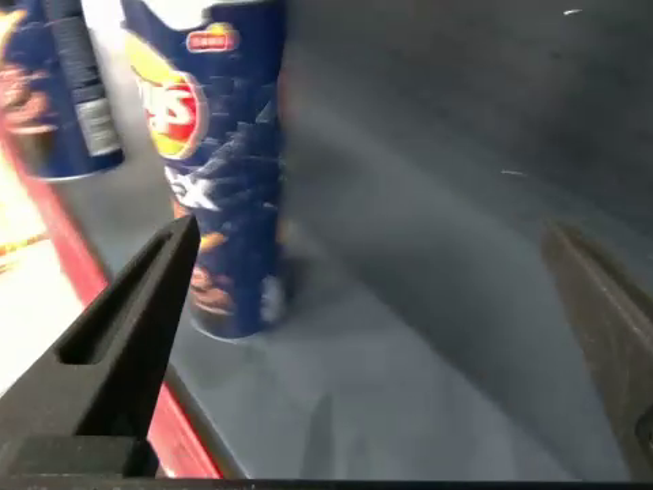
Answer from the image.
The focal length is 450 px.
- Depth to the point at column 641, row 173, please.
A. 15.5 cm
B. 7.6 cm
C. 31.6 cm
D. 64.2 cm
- C
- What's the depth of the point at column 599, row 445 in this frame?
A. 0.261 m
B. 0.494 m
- A
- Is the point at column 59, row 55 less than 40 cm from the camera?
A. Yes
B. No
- A
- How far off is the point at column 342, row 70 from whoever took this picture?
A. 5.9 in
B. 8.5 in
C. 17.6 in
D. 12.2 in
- C
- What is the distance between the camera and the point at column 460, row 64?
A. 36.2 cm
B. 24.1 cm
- A
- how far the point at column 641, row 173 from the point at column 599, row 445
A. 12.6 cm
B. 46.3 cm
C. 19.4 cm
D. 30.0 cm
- C
